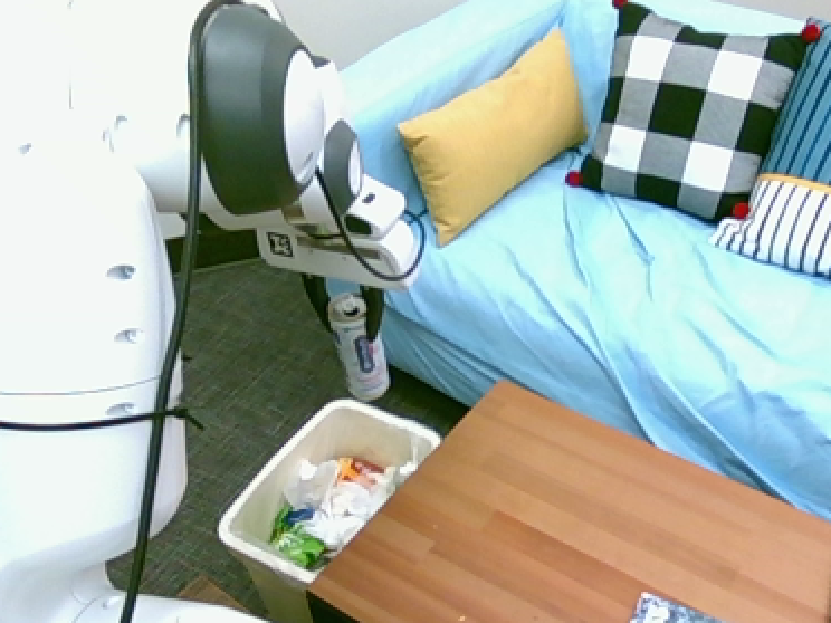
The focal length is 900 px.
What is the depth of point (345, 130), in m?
0.860
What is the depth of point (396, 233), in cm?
98.3
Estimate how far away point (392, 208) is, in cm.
96.9
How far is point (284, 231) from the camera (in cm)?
103.2
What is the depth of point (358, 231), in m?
0.963
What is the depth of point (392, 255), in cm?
98.1
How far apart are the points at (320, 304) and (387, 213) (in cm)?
18.6
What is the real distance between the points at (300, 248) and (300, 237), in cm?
1.4
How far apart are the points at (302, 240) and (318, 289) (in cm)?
7.2
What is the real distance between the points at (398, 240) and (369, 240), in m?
0.032
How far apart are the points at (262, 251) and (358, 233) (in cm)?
16.3
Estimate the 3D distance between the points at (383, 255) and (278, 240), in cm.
14.0
